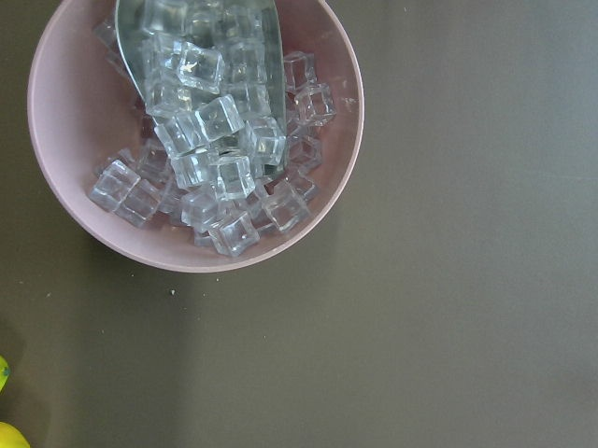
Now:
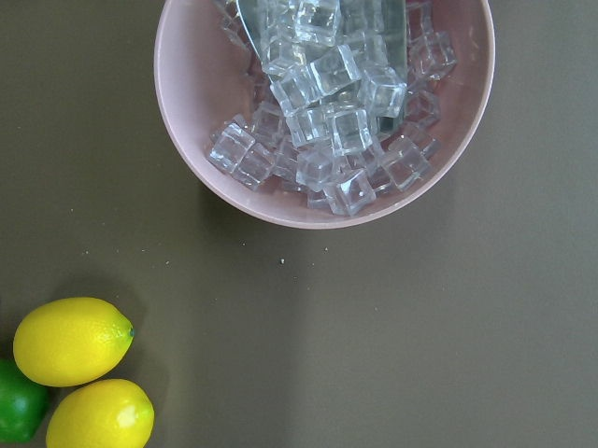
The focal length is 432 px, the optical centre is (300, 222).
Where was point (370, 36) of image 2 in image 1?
[254, 86]
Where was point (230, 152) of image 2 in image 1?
[113, 190]
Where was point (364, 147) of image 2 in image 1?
[246, 193]
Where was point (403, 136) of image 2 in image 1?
[287, 179]
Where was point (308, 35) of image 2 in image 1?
[193, 83]
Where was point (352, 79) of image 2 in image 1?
[234, 130]
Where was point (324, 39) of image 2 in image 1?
[208, 88]
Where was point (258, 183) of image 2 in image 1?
[144, 220]
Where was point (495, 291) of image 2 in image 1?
[373, 317]
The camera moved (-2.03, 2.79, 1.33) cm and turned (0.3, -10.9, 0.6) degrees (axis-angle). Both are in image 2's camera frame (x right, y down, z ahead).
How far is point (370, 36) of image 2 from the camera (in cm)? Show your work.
In image 1: (254, 86)
Lens distortion: small
With the camera's turn undone = (254, 86) rotated by (-0.3, 10.9, -0.6) degrees = (335, 89)
Shift in y = 89 - 36 = 53 px
Pixels from centre = 89 - 222 = -133 px
Depth = (focal length × move down - pixels from centre × move ahead) / shift = (432 × 2.79 - (-133) × 1.33) / 53 = (1205.28 - (-176.89)) / 53 = 1382.17 / 53 = 26.1 cm
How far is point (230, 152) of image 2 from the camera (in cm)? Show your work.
In image 1: (113, 190)
Lens distortion: small
With the camera's turn undone = (113, 190) rotated by (-0.3, 10.9, -0.6) degrees = (204, 196)
Shift in y = 196 - 152 = 44 px
Pixels from centre = 196 - 222 = -26 px
Depth = (focal length × move down - pixels from centre × move ahead) / shift = (432 × 2.79 - (-26) × 1.33) / 44 = (1205.28 - (-34.58)) / 44 = 1239.86 / 44 = 28.2 cm
